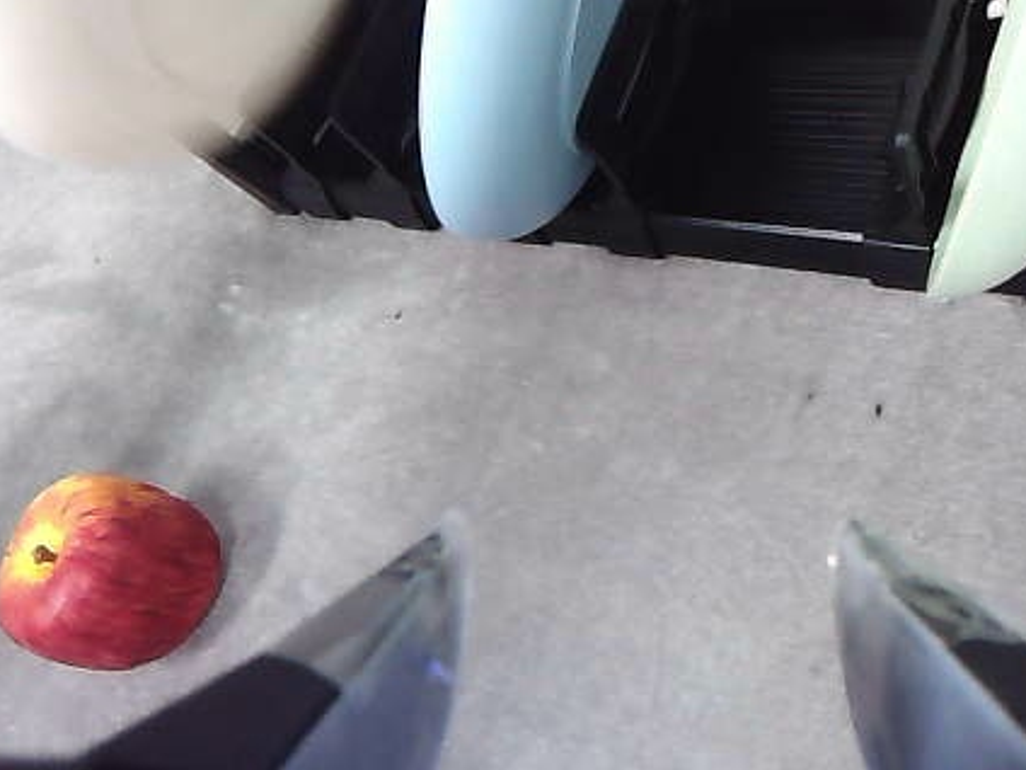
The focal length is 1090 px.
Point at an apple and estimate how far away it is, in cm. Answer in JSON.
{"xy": [107, 570], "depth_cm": 38.8}
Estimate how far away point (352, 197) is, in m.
0.485
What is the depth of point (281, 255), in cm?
51.3
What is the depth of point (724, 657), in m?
0.339
